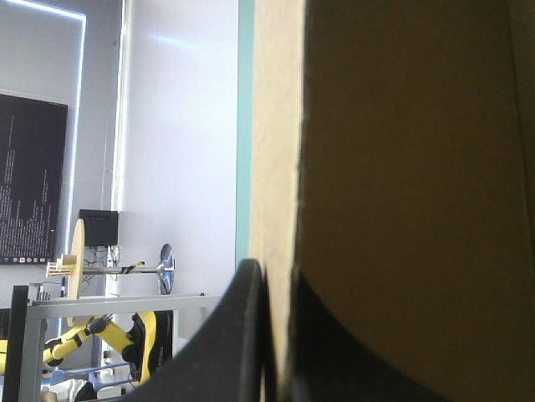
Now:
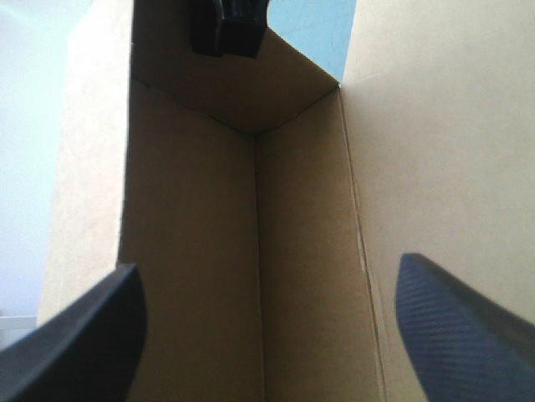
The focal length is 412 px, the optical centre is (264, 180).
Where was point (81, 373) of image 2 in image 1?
on the gripper
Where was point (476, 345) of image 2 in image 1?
on the gripper
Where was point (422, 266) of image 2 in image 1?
on the gripper
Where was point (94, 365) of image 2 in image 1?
on the gripper
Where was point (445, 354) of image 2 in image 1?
on the gripper
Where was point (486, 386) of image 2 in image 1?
on the gripper
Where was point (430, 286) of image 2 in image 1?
on the gripper
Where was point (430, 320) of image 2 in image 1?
on the gripper
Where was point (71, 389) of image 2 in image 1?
on the gripper
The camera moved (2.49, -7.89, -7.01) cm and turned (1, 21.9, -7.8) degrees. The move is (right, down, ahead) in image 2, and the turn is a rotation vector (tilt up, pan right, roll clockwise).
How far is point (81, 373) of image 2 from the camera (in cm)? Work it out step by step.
Match in image 1: it moves with the camera, so can't triangulate
Depth by eye ≈ 8.3 cm
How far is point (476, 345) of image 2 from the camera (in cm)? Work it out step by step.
Match in image 1: it moves with the camera, so can't triangulate
Depth by eye ≈ 7.9 cm
